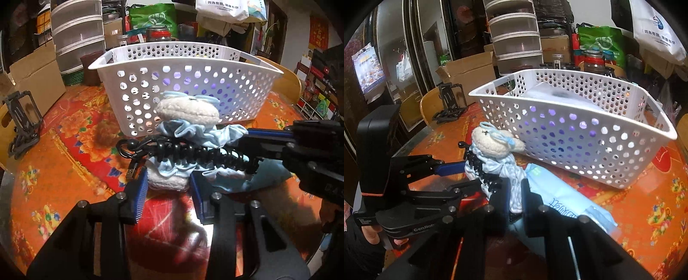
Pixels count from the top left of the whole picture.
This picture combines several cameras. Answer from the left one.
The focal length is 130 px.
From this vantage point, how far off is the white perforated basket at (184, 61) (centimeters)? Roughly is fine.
12 cm
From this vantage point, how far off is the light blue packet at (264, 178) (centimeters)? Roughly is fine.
12 cm
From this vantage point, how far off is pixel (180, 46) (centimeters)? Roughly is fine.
27 cm
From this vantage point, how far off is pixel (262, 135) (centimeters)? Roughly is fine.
9 cm
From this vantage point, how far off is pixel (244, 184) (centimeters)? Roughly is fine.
12 cm
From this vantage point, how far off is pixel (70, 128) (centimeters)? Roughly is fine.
23 cm
